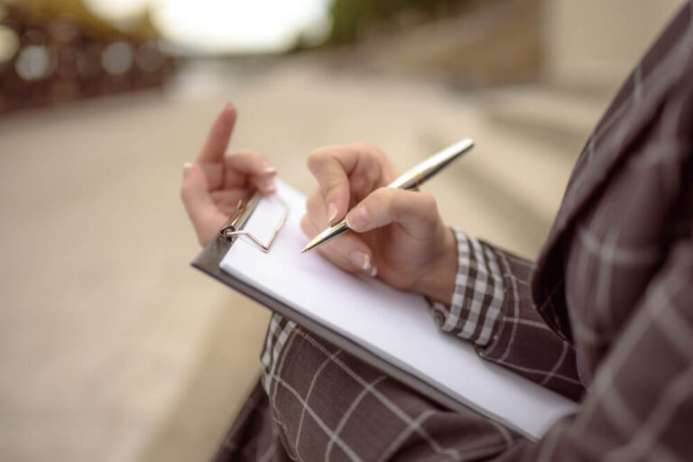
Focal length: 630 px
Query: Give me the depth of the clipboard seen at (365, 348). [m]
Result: 0.39 m
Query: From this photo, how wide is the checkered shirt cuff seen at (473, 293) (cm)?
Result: 7 cm
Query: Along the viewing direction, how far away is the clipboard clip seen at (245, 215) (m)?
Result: 0.43 m
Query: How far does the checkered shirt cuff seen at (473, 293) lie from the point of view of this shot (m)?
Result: 0.46 m
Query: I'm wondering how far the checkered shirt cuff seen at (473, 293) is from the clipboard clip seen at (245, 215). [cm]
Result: 17 cm
